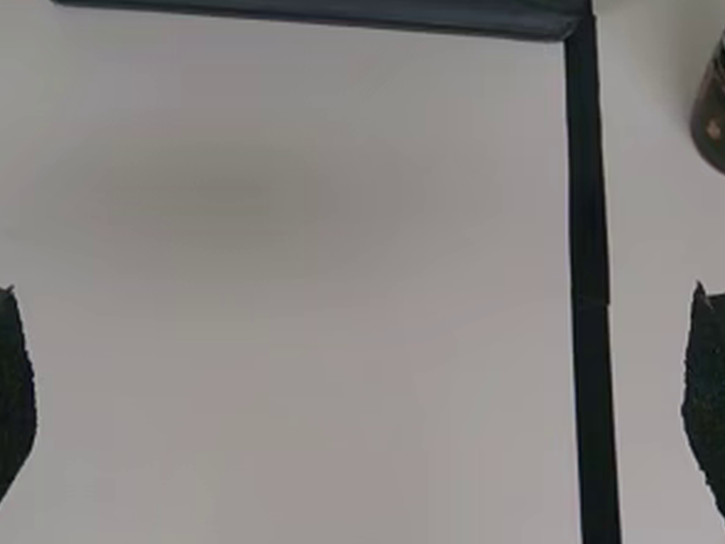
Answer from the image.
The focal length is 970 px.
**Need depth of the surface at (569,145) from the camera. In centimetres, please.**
around 50.2 centimetres

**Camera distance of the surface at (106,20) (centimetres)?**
around 53.0 centimetres

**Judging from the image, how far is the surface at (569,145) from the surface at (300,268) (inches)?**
around 6.2 inches

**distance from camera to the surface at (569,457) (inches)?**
around 17.1 inches

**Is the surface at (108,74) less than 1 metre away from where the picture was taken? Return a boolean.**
true

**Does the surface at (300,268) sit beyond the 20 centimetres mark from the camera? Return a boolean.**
true

